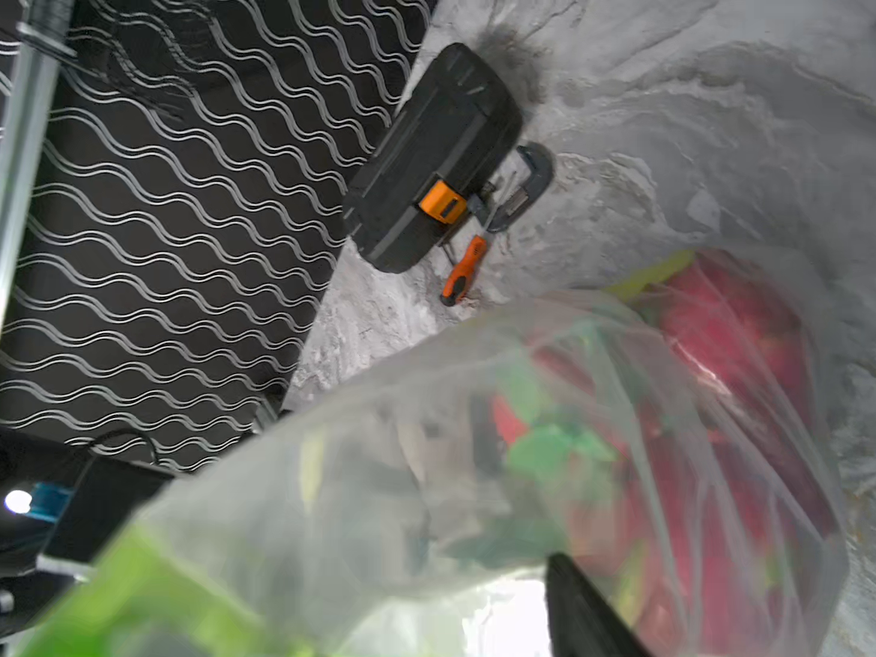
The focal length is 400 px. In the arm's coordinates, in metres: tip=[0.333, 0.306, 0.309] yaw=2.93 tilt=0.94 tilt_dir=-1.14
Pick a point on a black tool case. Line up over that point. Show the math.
Black tool case: pixel (448, 141)
Where the gripper would land: (669, 499)
Gap right in the picture ≈ -0.160 m
Gap up in the picture ≈ 0.350 m
Picture right, in the arm's axes = (cos(yaw), sin(yaw)) = (cos(2.93), sin(2.93)) = (-0.978, 0.210)
Picture up, in the arm's axes = (-sin(yaw), cos(yaw)) = (-0.210, -0.978)
Move = gap right × picture right + gap up × picture up = -0.160 × (-0.978, 0.210) + 0.350 × (-0.210, -0.978) = (0.083, -0.376) m
Target = tip + move = (0.333, 0.306) + (0.083, -0.376) = (0.416, -0.070) m
Length of the move = √(0.083² + (-0.376)²) = 0.385 m
Lined up before the move (within 0.02 m)? 0.385 ≥ 0.02, so no
